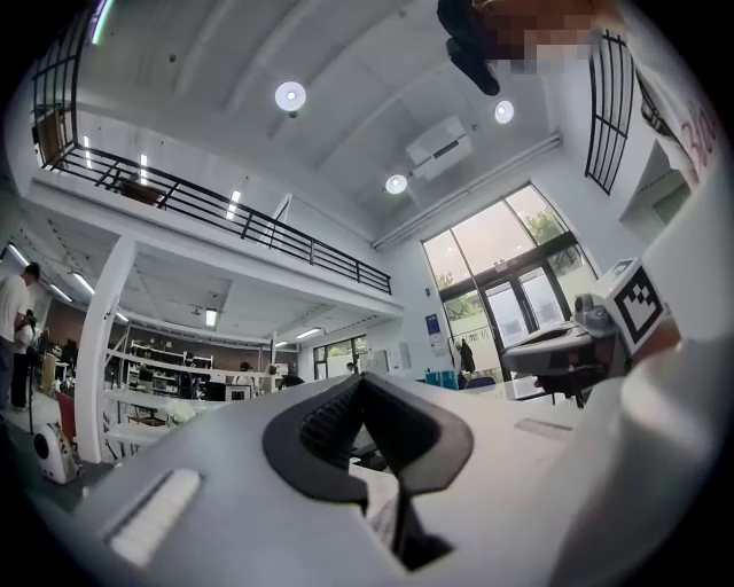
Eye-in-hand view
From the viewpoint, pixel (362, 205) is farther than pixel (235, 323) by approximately 1.25 m.
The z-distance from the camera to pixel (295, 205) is 3.78 m.
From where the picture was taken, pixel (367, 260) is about 5.20 m away.
